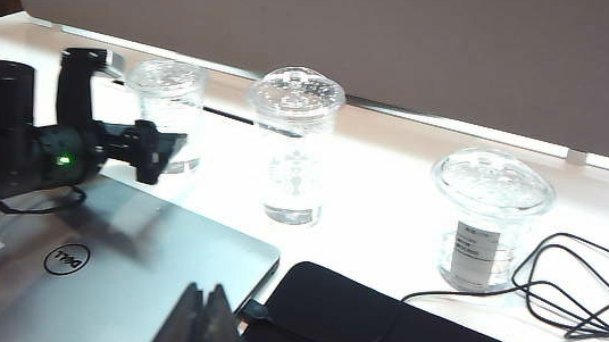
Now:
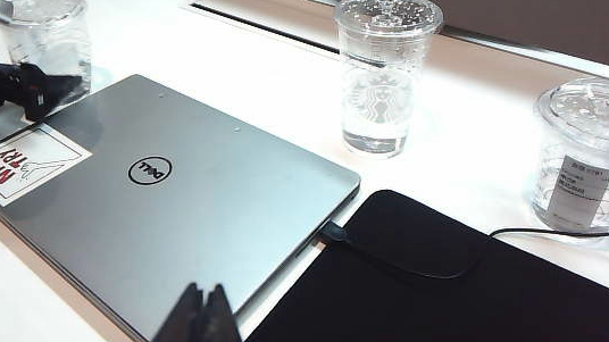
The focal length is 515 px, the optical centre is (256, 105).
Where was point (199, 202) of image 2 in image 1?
[119, 290]
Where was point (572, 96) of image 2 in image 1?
[460, 164]
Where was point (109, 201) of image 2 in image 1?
[23, 296]
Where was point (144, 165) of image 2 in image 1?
[61, 253]
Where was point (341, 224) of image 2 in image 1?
[262, 301]
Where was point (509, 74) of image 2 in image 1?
[413, 140]
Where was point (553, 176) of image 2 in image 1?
[452, 240]
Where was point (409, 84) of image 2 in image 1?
[320, 158]
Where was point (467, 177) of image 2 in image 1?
[379, 244]
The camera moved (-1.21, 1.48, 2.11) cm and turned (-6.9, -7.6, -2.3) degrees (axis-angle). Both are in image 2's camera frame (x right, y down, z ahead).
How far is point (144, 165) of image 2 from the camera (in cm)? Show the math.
Match in image 1: (61, 253)
Lens distortion: small
Without the rotation = (61, 253) rotated by (6.9, 7.6, 2.3) degrees = (136, 177)
Parallax in y = 177 - 165 = 12 px
Pixels from centre = 177 - 105 = 72 px
Depth = (focal length * move down - pixels from centre * move ahead) / parallax = (515 * 1.48 - 72 * 2.11) / 12 = (762.2 - 151.92) / 12 = 610.28 / 12 = 50.9 cm
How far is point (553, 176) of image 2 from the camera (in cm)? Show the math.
Match in image 1: (452, 240)
Lens distortion: small
Without the rotation = (452, 240) rotated by (6.9, 7.6, 2.3) degrees = (524, 191)
Parallax in x = 524 - 553 = -29 px
Pixels from centre = 524 - 256 = 268 px
Depth = (focal length * move right - pixels from centre * move ahead) / parallax = (515 * (-1.21) - 268 * 2.11) / (-29) = (-623.15 - 565.48) / (-29) = -1188.63 / (-29) = 41.0 cm
